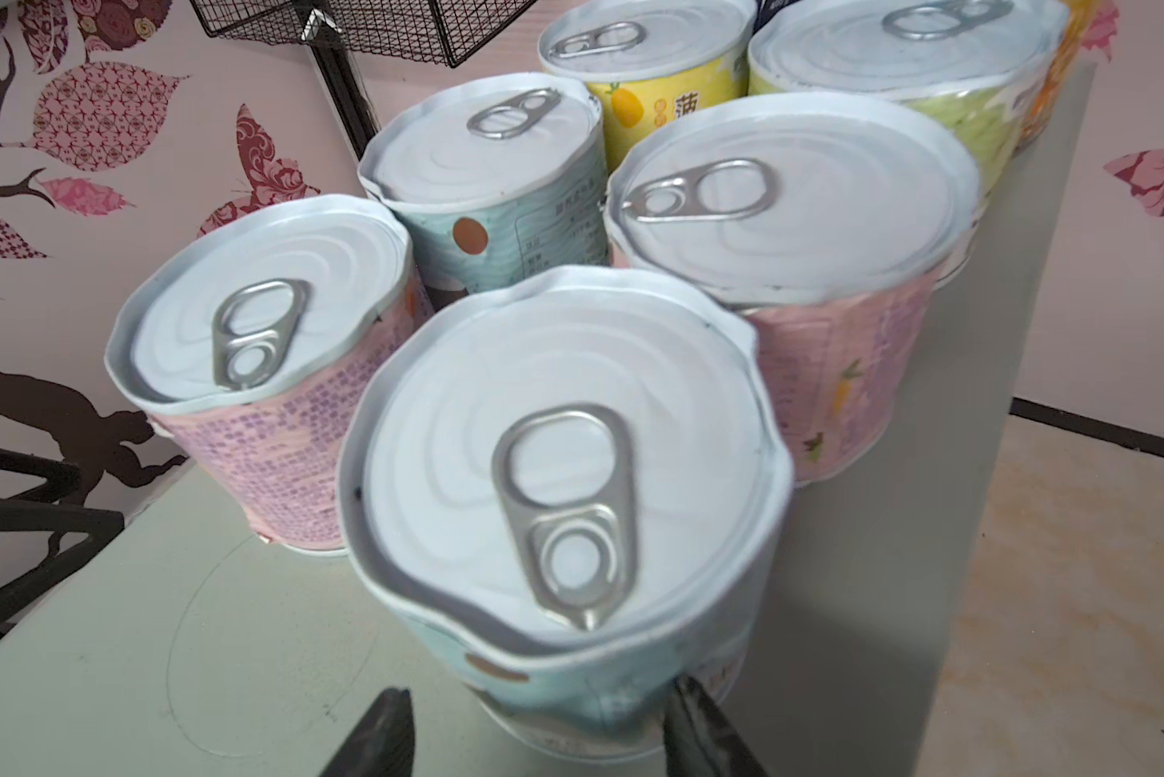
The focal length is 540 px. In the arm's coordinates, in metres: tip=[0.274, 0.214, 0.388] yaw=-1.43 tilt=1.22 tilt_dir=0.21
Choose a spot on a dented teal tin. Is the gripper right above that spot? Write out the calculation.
Dented teal tin: pixel (563, 478)
Where the gripper would land: (529, 708)
Gap right in the image ≈ 0.012 m
Gap up in the image ≈ 0.022 m
Image right, in the arm's axes = (cos(yaw), sin(yaw)) = (cos(-1.43), sin(-1.43)) = (0.140, -0.990)
Image up, in the arm's axes = (-sin(yaw), cos(yaw)) = (0.990, 0.140)
Move = gap right × image right + gap up × image up = 0.012 × (0.140, -0.990) + 0.022 × (0.990, 0.140) = (0.023, -0.009) m
New position = tip + move = (0.274, 0.214) + (0.023, -0.009) = (0.297, 0.205) m
Length of the move = √(0.023² + (-0.009)²) = 0.025 m
Lined up (within 0.02 m)? 0.025 ≥ 0.02, so no
